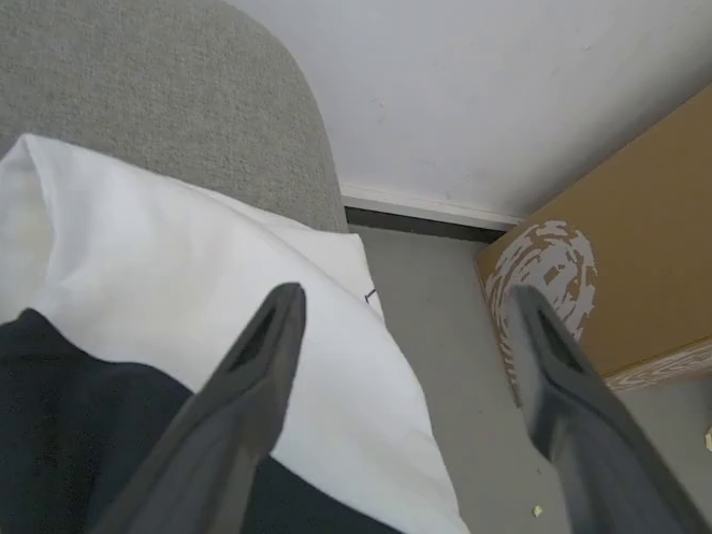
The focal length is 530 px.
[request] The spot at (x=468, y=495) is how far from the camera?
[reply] 64.4 centimeters
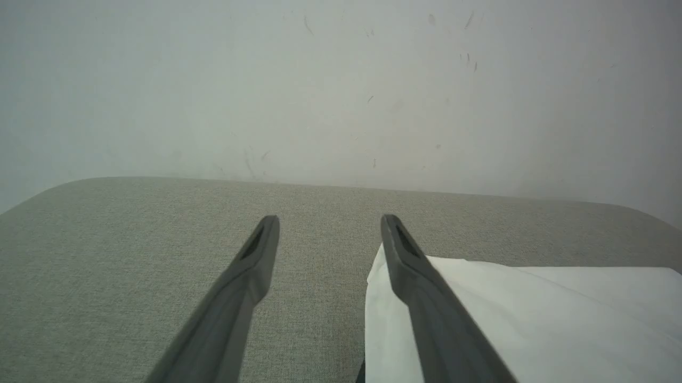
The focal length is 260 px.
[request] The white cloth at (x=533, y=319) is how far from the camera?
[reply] 20.9 centimeters
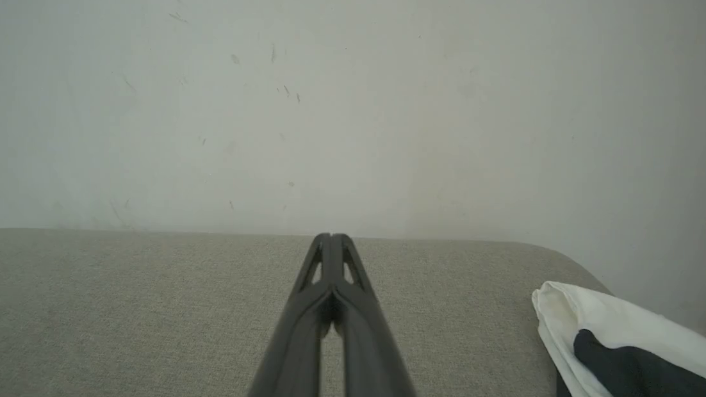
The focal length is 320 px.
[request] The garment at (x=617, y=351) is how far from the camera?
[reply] 23.3 centimeters
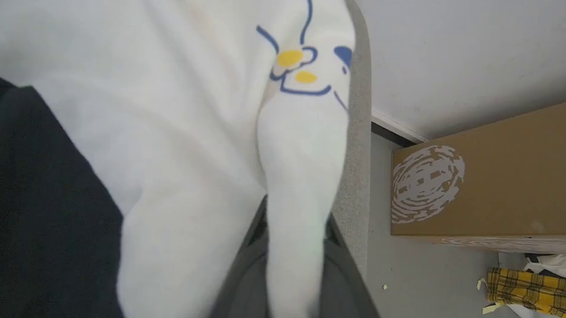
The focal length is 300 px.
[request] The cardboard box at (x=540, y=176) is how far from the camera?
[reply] 53.5 centimeters
